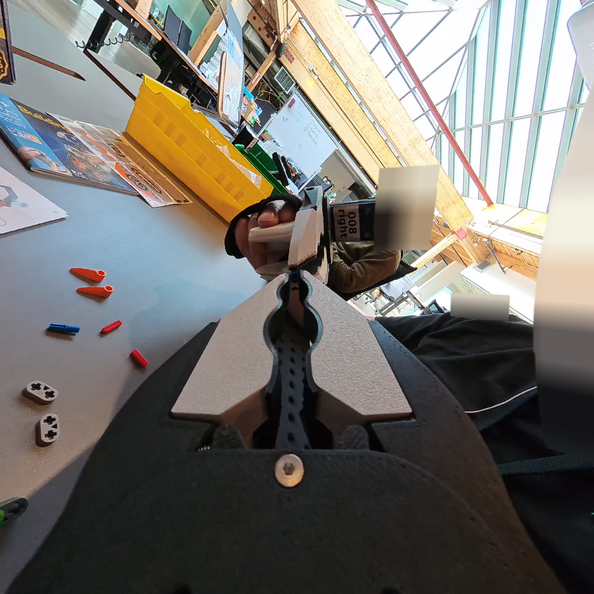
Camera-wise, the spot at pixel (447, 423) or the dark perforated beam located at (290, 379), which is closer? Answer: spot at pixel (447, 423)
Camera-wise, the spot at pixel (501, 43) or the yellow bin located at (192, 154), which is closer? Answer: yellow bin located at (192, 154)
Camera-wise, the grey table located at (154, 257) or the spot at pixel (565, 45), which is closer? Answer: grey table located at (154, 257)
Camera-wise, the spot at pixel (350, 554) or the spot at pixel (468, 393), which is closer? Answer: spot at pixel (350, 554)
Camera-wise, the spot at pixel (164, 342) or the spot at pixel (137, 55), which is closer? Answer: spot at pixel (164, 342)
